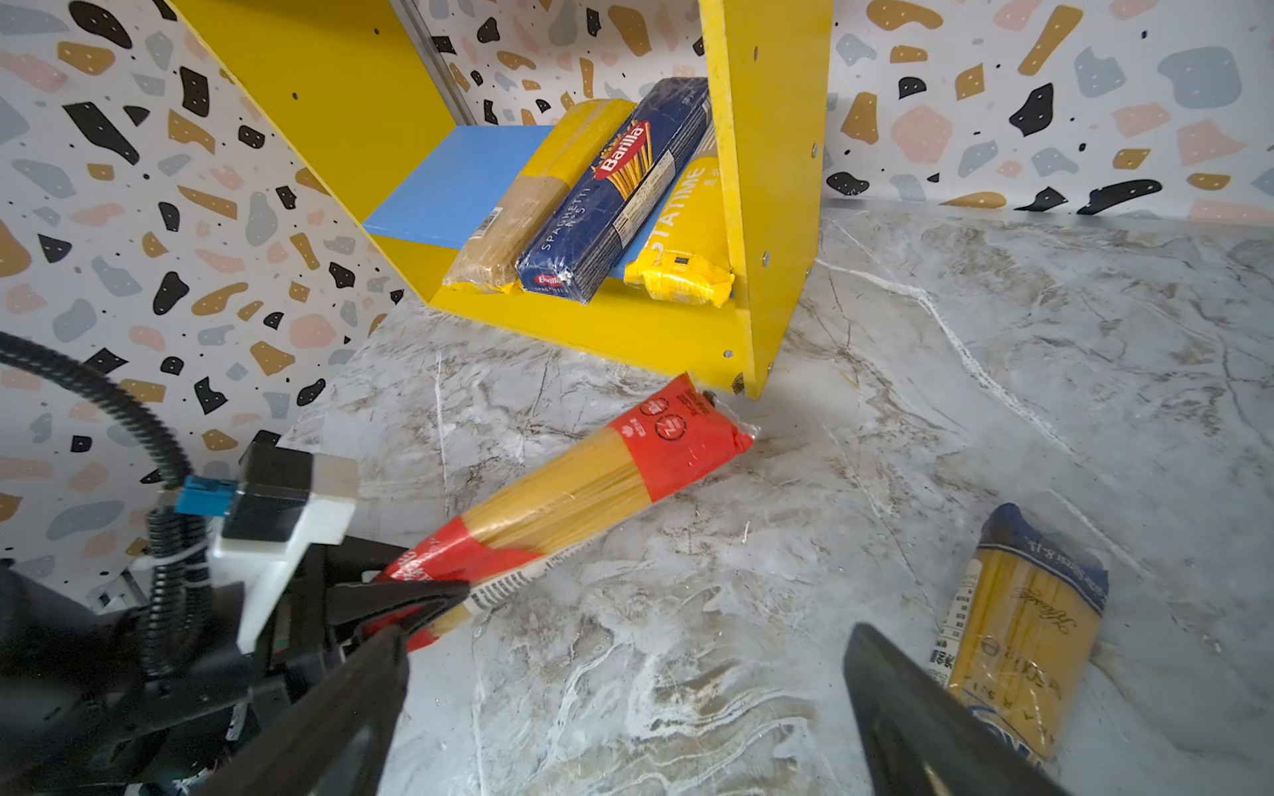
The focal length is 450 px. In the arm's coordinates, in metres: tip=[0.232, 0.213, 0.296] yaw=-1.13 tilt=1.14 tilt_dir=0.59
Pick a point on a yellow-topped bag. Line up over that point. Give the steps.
Yellow-topped bag: at (484, 272)
Where the gripper would land: (747, 721)
Error right in the picture ≈ -0.155 m
Error up in the picture ≈ 0.290 m
Picture right, in the arm's axes = (cos(yaw), sin(yaw)) = (cos(-1.13), sin(-1.13)) = (0.427, -0.904)
Picture up, in the arm's axes = (-sin(yaw), cos(yaw)) = (0.904, 0.427)
Move = error right * picture right + error up * picture up = -0.155 * (0.427, -0.904) + 0.290 * (0.904, 0.427) = (0.196, 0.264) m
Target = tip + move = (0.232, 0.213) + (0.196, 0.264) = (0.428, 0.477) m
Length of the move = sqrt(0.196^2 + 0.264^2) = 0.329 m
Already lined up (within 0.02 m)? 0.329 >= 0.02, so no
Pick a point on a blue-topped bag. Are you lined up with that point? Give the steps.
Blue-topped bag: at (581, 241)
Where the gripper would land: (747, 721)
Error right in the picture ≈ -0.063 m
Error up in the picture ≈ 0.279 m
Picture right, in the arm's axes = (cos(yaw), sin(yaw)) = (cos(-1.13), sin(-1.13)) = (0.427, -0.904)
Picture up, in the arm's axes = (-sin(yaw), cos(yaw)) = (0.904, 0.427)
Move = error right * picture right + error up * picture up = -0.063 * (0.427, -0.904) + 0.279 * (0.904, 0.427) = (0.225, 0.176) m
Target = tip + move = (0.232, 0.213) + (0.225, 0.176) = (0.457, 0.389) m
Length of the move = sqrt(0.225^2 + 0.176^2) = 0.286 m
Lined up (within 0.02 m)? 0.286 >= 0.02, so no
